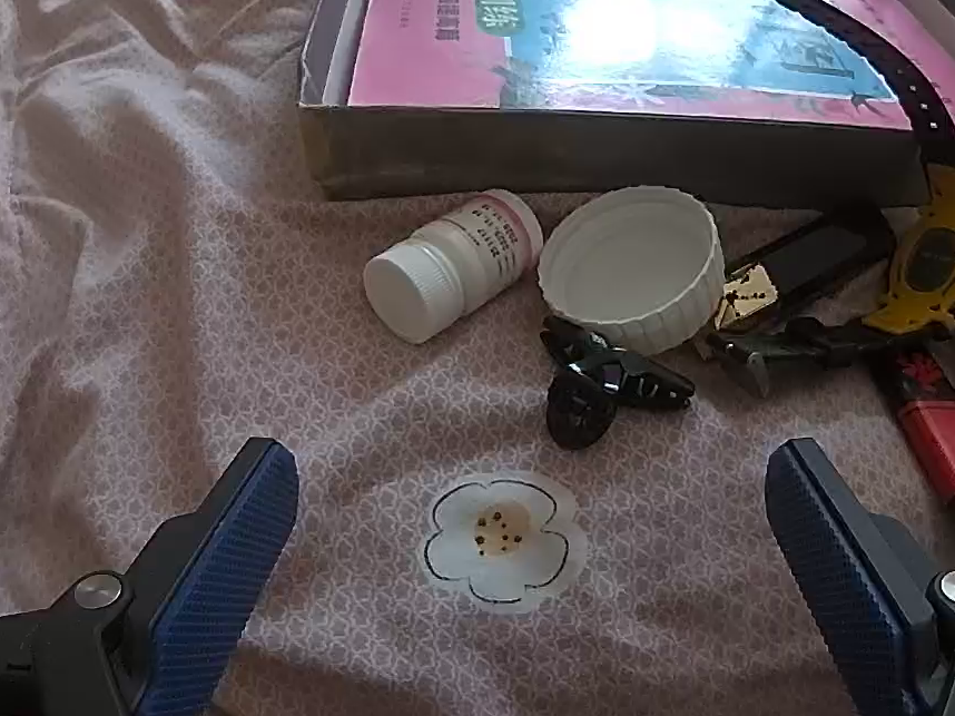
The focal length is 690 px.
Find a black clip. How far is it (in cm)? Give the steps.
Pixel: (600, 379)
Edge pixels: (578, 447), (622, 349)
Apparent span = √((622 - 578)² + (447 - 349)²) = 107 px
Real span ≈ 2.6 cm
Distance = focal length · real span / apparent span = 690 · 2.6 / 107 = 16.8 cm
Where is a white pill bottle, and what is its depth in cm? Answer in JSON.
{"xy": [450, 267], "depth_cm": 17.4}
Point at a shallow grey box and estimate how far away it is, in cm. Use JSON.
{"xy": [683, 167], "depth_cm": 20.4}
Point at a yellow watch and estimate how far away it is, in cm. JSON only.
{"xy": [939, 256], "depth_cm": 19.6}
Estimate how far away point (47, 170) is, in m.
0.201
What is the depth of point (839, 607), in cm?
7.8
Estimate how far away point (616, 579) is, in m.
0.141
